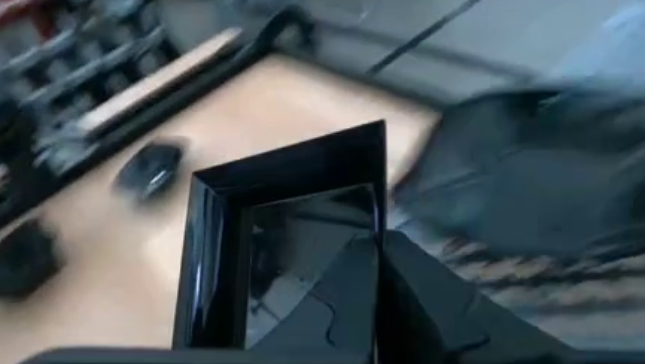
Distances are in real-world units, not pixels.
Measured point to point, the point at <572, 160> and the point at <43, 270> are 20in apart.
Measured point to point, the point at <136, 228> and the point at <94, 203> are 4in apart.
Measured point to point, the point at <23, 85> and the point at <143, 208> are 76in apart.
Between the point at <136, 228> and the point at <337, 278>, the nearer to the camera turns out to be the point at <337, 278>.
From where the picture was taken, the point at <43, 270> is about 20in away.
